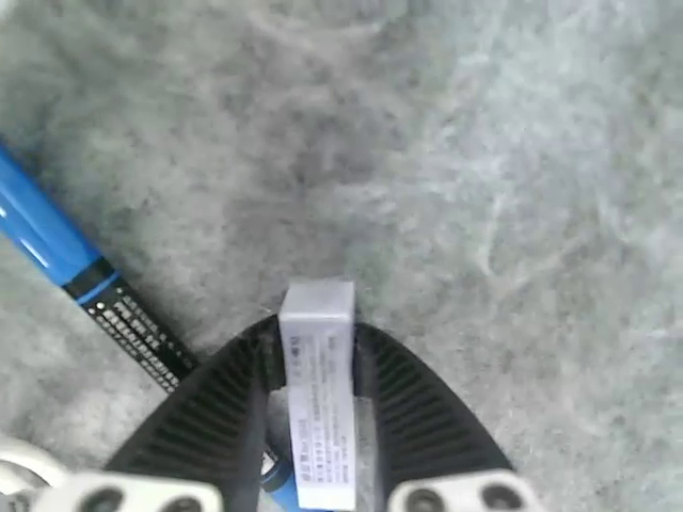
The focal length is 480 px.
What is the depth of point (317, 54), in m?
0.101
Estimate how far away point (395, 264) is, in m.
0.119
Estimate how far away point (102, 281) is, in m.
0.112
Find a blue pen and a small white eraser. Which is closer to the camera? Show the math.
Blue pen: at (47, 240), depth ≈ 10.5 cm
Small white eraser: at (318, 427), depth ≈ 12.7 cm
Comparison: 10.5 < 12.7
Closer to the camera: blue pen
